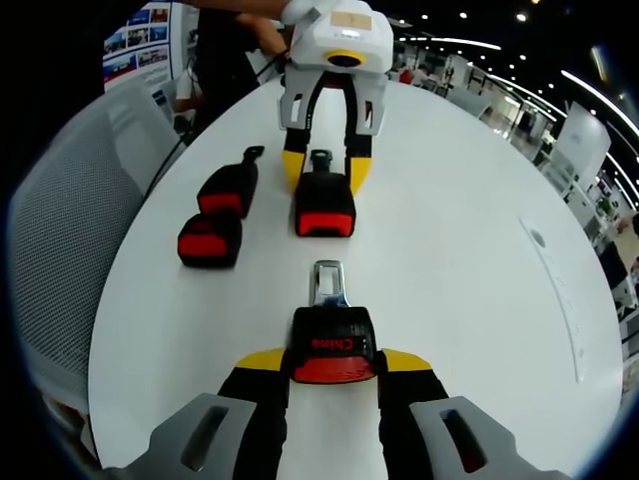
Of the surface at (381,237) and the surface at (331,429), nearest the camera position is the surface at (331,429).
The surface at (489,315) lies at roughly 15.2 centimeters from the camera.
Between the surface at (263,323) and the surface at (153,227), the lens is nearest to the surface at (263,323).
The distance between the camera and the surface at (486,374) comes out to 11.8 centimeters.
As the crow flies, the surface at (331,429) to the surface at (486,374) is 13.5 centimeters.
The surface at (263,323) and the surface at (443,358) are 14.1 centimeters apart.
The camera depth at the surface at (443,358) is 13.0 centimeters.
